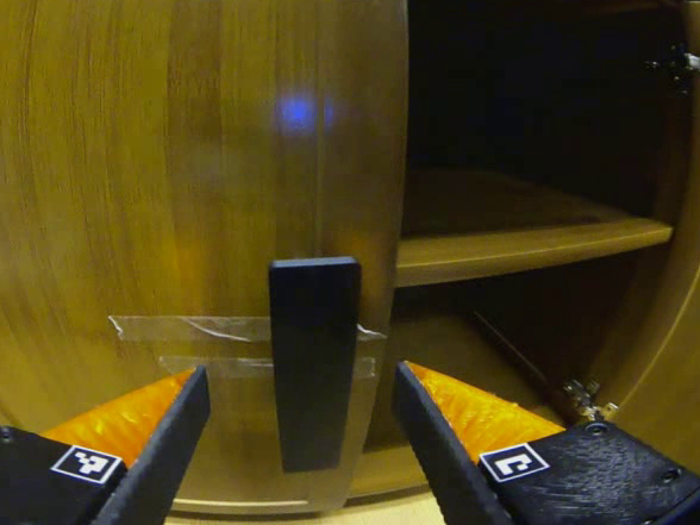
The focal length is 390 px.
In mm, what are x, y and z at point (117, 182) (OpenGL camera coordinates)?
(-82, 30, -114)

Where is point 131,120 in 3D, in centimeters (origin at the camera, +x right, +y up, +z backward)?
(-7.4, 5.2, -10.5)

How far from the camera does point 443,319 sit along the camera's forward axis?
22.76 inches

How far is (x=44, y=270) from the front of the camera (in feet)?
0.393

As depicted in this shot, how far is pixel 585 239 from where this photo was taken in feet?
0.599

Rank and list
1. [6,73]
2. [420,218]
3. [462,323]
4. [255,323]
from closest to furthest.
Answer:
[6,73]
[255,323]
[420,218]
[462,323]

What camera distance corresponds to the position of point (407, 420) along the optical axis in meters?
0.131

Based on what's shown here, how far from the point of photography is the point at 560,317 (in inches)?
15.28

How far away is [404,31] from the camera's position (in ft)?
0.370

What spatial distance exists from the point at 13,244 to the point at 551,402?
1.654 feet

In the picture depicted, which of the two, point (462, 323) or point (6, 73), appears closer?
point (6, 73)

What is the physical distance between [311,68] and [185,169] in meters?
0.061

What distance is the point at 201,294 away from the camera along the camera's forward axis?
148 millimetres

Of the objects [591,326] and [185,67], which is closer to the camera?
[185,67]

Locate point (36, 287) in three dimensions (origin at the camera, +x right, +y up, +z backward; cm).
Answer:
(-13.1, -1.9, -12.2)

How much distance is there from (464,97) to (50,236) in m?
0.458

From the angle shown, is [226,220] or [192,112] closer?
[192,112]

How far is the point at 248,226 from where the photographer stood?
0.139 metres

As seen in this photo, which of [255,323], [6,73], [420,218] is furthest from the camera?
[420,218]

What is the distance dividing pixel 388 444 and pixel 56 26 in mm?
432

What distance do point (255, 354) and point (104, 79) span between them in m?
0.146

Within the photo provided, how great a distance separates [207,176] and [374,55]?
0.078 metres

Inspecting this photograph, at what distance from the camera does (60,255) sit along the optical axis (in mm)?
119
